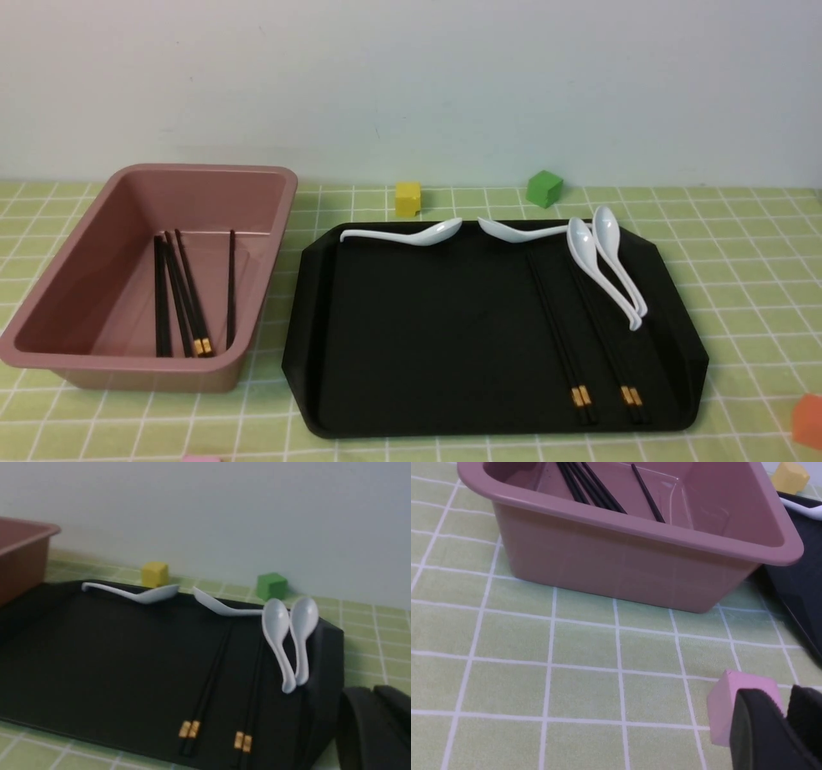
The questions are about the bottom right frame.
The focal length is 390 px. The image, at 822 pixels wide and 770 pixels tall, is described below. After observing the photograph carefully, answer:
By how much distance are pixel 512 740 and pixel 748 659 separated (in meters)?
0.190

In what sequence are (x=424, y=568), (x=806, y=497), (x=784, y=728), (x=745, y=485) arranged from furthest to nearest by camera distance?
(x=806, y=497)
(x=745, y=485)
(x=424, y=568)
(x=784, y=728)

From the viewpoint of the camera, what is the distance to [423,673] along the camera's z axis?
0.225 m

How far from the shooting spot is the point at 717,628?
12.66 inches

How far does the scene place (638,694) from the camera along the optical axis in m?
0.254

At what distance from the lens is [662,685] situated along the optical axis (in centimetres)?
26.5

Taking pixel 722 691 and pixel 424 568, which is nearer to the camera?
pixel 722 691

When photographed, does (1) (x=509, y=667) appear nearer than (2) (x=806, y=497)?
Yes

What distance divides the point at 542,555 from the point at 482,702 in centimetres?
10.5

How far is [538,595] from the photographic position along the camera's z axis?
29.1cm

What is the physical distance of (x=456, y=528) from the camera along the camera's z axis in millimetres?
318

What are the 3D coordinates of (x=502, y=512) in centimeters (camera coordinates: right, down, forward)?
(-6.8, -6.2, 23.6)

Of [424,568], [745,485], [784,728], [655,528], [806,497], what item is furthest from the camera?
[806,497]

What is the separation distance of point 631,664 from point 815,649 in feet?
0.538

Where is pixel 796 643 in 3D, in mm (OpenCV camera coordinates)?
(158, 24, 336)

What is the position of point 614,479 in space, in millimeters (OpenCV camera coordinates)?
(-2, -157, 446)

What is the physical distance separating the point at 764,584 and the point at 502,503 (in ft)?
0.887

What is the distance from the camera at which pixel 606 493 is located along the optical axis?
41.0cm

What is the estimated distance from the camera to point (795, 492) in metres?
0.541

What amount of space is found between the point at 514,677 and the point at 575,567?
0.292ft

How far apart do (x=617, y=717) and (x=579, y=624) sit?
0.077 metres

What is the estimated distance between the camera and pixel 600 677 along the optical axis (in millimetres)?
256

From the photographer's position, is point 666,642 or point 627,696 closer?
point 627,696
